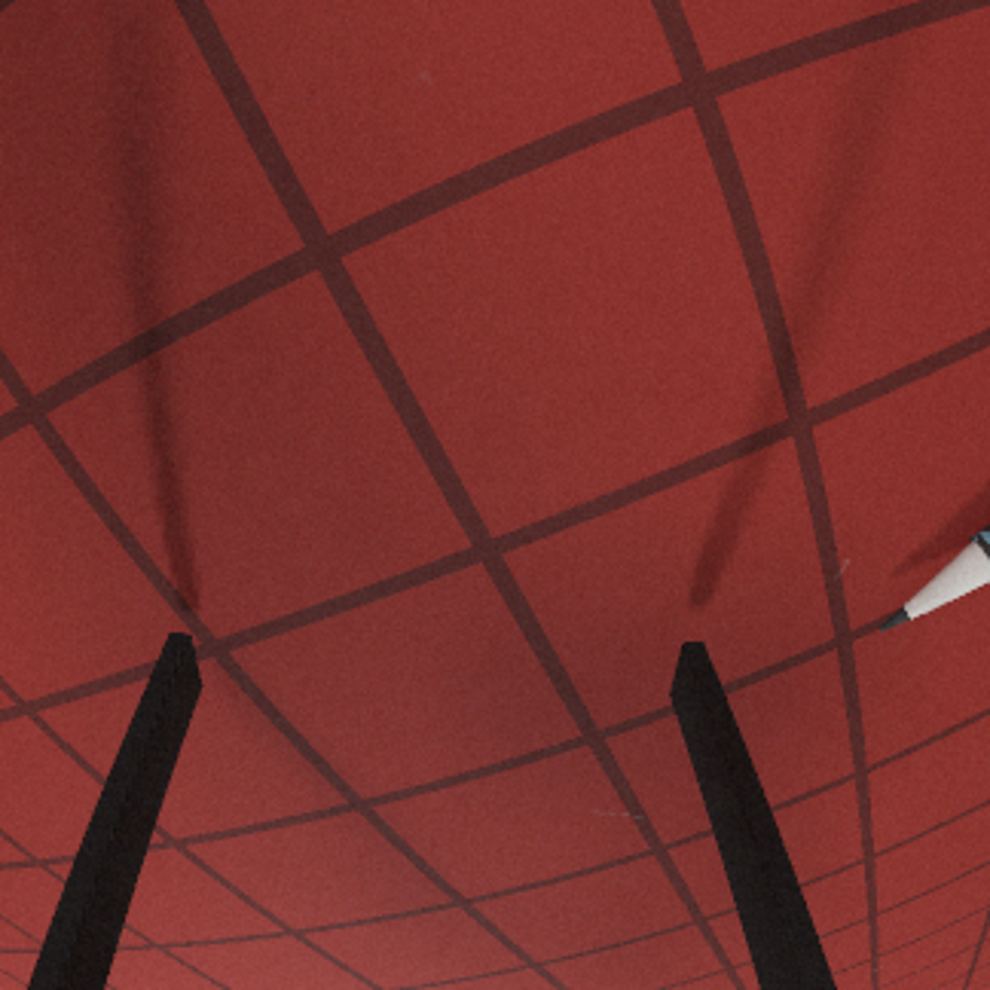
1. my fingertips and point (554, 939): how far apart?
13.4 centimetres
